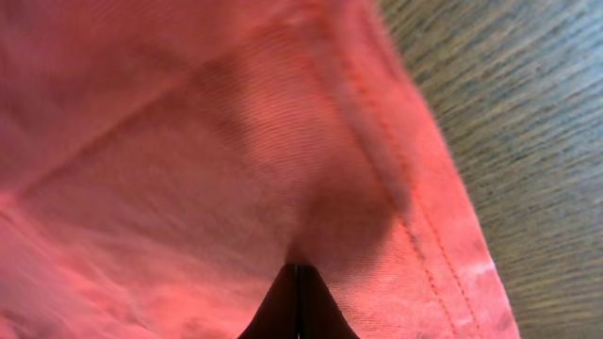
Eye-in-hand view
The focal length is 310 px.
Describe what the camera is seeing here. A close, blurry view of reddish-pink fabric with a stitched hem lying on a brownish-grey wood-grain surface, with a dark pointed gripper tip at the bottom edge.
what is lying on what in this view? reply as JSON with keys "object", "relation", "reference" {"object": "reddish-pink cloth", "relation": "on", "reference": "wood-grain surface"}
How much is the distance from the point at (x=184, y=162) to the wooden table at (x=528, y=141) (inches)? 3.0
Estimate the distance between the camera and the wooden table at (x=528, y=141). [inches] 2.1
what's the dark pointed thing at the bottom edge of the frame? probably the gripper's fingertips
